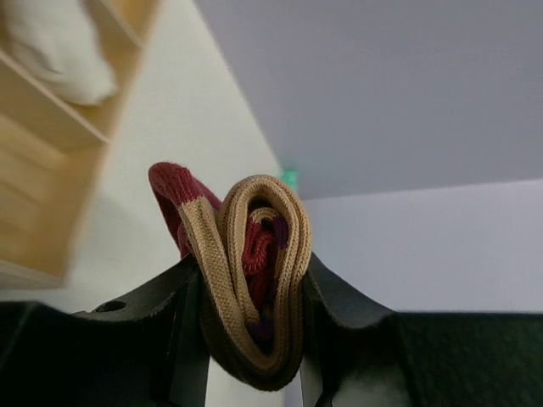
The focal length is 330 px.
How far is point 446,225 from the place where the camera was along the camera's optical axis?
0.854m

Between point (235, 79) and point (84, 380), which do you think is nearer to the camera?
point (84, 380)

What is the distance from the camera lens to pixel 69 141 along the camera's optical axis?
0.256 metres

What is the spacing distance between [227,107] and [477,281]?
0.688m

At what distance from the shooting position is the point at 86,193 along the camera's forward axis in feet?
0.793

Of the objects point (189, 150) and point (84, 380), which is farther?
point (189, 150)

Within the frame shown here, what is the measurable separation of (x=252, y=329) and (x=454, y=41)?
0.589 metres

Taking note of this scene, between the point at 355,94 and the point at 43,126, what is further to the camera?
the point at 355,94

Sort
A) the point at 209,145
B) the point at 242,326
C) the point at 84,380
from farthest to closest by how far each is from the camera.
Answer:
the point at 209,145, the point at 242,326, the point at 84,380

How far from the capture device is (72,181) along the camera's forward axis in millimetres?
251

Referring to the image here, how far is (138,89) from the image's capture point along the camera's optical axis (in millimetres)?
358

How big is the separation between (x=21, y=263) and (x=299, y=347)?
0.220 meters

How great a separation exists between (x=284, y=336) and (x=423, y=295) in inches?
31.96

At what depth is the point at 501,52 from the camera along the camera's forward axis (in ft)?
1.714

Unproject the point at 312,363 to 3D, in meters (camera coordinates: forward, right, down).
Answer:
(0.081, 0.010, 0.038)

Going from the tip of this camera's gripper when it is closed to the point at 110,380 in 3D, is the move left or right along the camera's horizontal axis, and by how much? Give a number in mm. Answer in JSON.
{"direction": "left", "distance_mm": 20}

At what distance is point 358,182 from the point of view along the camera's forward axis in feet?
3.021

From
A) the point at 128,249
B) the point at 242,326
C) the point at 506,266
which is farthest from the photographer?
the point at 506,266

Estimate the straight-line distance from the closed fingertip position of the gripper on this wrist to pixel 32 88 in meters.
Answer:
0.181

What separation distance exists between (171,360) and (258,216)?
53mm

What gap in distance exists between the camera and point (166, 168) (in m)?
0.121

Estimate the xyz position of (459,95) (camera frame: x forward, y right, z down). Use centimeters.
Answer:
(60.8, 35.0, -20.4)

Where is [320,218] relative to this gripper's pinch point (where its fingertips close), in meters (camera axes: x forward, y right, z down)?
(0.844, 0.155, 0.020)

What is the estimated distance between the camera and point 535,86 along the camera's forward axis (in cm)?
57.2

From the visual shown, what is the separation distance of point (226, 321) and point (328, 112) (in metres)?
0.650

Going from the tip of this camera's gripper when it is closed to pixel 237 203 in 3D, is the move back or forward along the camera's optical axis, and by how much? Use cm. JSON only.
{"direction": "back", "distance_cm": 3.9}

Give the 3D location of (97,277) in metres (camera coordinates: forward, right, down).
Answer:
(0.290, -0.152, 0.063)
